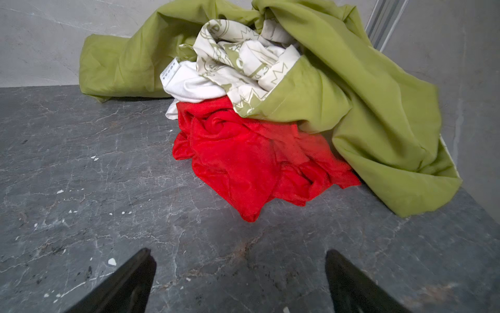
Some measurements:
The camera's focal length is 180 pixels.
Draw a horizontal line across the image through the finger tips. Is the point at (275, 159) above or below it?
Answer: Above.
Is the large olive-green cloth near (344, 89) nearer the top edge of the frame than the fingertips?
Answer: Yes.
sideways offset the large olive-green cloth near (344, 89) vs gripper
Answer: Right: 10.0 centimetres.
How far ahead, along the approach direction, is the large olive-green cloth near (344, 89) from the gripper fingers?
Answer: 10.9 centimetres.
